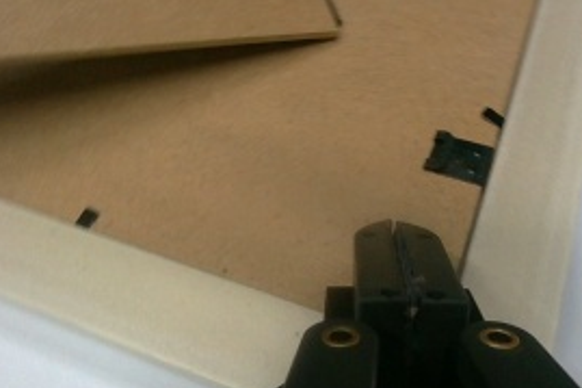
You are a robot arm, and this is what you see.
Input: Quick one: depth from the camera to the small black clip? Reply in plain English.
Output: From the lens, the small black clip is about 5.5 inches away.
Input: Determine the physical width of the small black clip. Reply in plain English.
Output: The true width of the small black clip is 0.7 inches.
